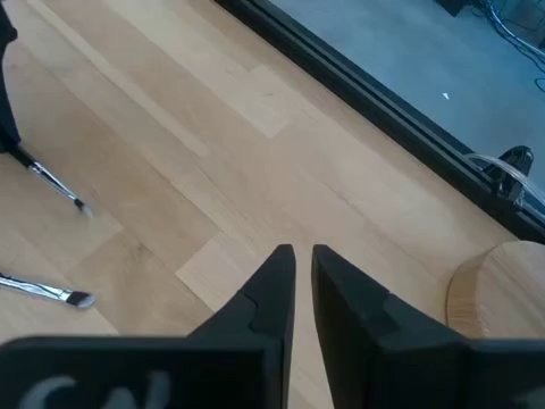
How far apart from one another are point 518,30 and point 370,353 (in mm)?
3904

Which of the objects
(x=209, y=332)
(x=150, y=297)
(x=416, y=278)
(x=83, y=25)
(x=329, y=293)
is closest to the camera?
(x=209, y=332)

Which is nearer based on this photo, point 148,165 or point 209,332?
point 209,332

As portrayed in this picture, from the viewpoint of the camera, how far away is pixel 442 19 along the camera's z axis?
2.774 m

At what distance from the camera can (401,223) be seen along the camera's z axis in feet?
1.123

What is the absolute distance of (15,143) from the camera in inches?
10.66

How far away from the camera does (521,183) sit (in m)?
0.362

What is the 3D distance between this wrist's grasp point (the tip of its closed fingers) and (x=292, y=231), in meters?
0.199

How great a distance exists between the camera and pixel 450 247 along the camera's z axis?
343mm

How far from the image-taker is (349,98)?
0.401m

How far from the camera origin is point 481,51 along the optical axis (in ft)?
8.863

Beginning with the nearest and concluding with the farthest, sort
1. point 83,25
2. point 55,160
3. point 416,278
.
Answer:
point 55,160 < point 416,278 < point 83,25

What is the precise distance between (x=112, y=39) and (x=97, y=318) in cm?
27.3

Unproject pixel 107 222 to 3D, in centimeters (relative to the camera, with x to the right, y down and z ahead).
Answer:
(-12.1, 1.3, 27.0)

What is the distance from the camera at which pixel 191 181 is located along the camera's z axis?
1.005 ft

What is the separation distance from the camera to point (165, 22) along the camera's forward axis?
0.397 m

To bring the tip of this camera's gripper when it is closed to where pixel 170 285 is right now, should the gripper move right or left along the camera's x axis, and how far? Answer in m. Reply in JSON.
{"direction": "left", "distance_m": 0.081}

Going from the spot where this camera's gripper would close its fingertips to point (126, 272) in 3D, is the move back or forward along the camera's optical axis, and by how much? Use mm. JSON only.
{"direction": "forward", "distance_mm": 147}

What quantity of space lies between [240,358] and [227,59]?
1.303 feet

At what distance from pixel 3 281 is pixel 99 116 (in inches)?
5.94

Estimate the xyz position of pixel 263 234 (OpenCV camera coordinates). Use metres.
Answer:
(-0.007, 0.024, 0.300)

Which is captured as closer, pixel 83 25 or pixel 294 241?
pixel 294 241

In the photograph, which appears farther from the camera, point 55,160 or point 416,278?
point 416,278

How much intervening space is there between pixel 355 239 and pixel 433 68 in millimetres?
2487

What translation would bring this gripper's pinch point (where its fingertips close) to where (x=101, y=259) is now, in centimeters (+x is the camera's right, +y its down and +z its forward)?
(-12.8, 1.9, 14.6)

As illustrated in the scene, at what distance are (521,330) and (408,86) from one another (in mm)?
2221

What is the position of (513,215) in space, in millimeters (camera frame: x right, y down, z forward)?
(236, 11, 361)
